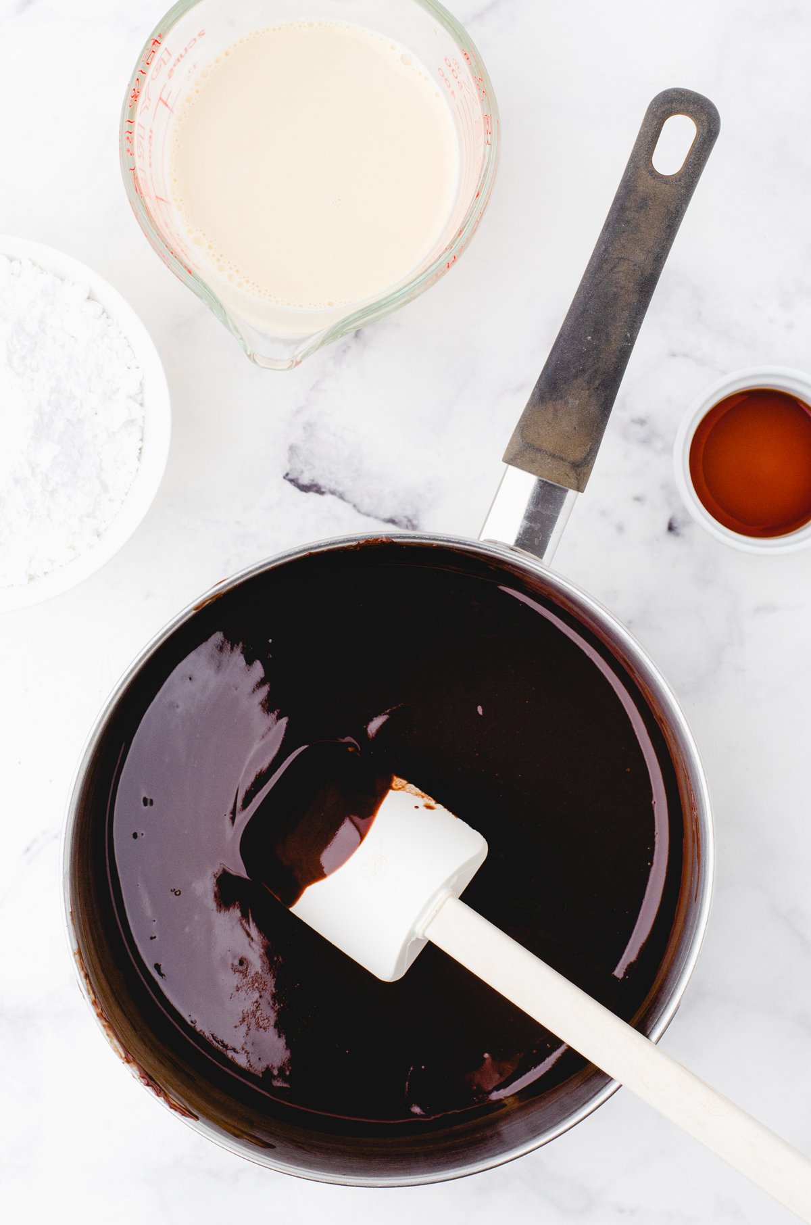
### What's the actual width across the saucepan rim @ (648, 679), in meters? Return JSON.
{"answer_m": 0.199}

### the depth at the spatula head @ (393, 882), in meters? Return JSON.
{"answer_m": 0.383}

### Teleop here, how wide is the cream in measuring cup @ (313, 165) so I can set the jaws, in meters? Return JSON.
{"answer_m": 0.098}

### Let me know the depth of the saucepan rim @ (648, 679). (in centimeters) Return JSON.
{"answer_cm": 39.5}

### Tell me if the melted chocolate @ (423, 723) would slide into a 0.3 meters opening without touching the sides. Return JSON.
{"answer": true}

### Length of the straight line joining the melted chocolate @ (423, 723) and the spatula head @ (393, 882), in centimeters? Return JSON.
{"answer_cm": 5.8}

